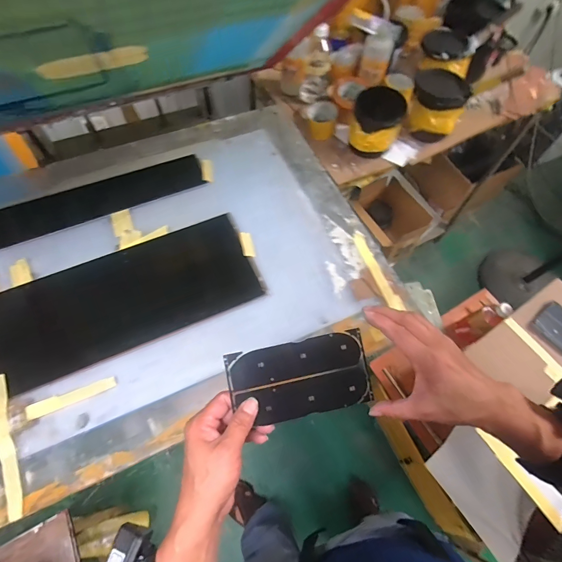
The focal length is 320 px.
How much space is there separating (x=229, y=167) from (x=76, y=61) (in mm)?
351

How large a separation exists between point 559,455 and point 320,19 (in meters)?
0.729

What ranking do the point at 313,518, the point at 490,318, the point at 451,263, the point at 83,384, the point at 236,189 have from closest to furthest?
the point at 83,384 < the point at 236,189 < the point at 490,318 < the point at 313,518 < the point at 451,263

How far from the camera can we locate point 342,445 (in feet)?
4.197

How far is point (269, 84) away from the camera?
972 mm

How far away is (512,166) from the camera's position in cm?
172.1

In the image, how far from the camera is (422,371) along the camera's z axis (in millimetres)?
339

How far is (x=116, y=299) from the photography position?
39.94 inches

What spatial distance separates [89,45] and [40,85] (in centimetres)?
18.3

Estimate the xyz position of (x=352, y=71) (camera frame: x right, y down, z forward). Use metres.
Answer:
(0.208, -0.606, 0.937)

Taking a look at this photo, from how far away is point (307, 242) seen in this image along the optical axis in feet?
2.241

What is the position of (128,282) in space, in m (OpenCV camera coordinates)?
(-0.483, 0.005, 1.028)

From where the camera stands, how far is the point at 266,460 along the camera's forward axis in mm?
1291

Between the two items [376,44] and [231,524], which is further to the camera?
[231,524]

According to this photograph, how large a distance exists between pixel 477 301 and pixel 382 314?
79.3cm

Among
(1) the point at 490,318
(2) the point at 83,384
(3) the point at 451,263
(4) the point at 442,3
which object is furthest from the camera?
(3) the point at 451,263

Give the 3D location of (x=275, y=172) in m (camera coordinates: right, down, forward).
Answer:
(-0.013, -0.257, 0.771)

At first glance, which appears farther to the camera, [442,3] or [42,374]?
[442,3]

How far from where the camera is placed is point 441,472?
0.738 m

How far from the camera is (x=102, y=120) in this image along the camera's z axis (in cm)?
125.3

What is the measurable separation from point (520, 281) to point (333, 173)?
1.347 metres

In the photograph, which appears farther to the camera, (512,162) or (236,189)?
(512,162)

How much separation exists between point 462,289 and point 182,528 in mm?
1701
